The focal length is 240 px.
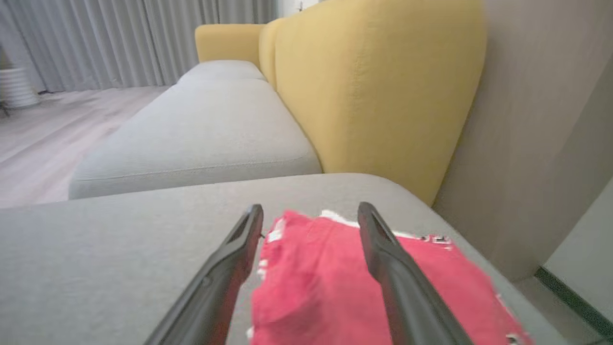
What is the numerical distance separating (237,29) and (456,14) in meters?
2.45

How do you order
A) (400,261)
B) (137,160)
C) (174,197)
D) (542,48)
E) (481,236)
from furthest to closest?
(481,236)
(137,160)
(542,48)
(174,197)
(400,261)

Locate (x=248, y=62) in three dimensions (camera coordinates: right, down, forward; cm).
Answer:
(-54.5, -121.1, 219.4)

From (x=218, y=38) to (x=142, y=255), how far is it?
2.67 metres

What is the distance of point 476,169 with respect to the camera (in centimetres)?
54.5

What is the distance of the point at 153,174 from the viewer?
48.3 cm

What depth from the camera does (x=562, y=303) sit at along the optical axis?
623mm

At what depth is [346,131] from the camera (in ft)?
1.64

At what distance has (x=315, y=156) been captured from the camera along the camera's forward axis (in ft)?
1.99

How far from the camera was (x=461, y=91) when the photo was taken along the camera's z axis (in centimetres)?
47.7

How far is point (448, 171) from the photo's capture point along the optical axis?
0.61 metres

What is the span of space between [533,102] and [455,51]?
171 mm

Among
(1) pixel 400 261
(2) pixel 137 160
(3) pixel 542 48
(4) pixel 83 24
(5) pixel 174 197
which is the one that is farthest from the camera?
(4) pixel 83 24

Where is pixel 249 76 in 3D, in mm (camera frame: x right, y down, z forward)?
(-353, -709, 1449)

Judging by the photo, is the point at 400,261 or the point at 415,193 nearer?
the point at 400,261

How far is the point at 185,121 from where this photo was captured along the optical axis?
64.5cm

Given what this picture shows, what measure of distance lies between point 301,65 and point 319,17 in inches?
7.36

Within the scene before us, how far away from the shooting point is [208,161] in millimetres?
511

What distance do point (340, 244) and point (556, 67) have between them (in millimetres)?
508

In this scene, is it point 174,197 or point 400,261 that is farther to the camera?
point 174,197

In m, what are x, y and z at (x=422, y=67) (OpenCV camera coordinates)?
(0.216, -0.233, 0.435)

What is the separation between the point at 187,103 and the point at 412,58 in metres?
0.72

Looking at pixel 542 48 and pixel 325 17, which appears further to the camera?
pixel 325 17
